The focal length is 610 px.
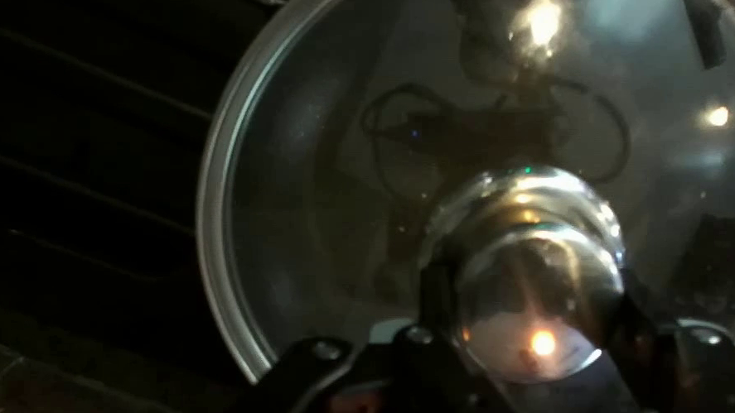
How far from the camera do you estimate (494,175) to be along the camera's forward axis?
0.171 m

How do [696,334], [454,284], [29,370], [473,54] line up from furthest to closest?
[29,370] > [473,54] > [454,284] > [696,334]

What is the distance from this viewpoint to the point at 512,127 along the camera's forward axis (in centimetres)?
18.4

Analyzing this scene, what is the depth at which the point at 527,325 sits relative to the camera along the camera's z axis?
0.483 feet

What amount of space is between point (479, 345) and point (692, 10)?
0.115 metres

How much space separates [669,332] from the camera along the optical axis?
0.403ft

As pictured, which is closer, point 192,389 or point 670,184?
point 670,184

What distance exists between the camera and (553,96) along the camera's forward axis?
0.182 m

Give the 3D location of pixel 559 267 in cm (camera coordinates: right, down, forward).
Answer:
(4.7, 1.5, 14.6)

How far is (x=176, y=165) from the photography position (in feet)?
1.169

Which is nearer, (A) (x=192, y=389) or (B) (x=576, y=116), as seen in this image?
(B) (x=576, y=116)

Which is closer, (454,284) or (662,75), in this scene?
(454,284)

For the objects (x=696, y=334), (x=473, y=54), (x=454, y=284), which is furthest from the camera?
(x=473, y=54)

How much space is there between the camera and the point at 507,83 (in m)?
0.181

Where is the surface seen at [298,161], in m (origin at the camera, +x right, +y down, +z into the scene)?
(-0.021, -0.014, 0.194)

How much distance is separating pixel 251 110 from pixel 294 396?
4.02 inches

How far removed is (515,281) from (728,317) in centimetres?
9.9

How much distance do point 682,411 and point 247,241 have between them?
0.138m

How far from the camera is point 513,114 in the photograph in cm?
18.3

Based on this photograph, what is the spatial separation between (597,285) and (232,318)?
11.4 cm

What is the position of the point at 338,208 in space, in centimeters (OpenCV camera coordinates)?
(-0.9, 0.1, 19.8)

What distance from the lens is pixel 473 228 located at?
0.157 meters
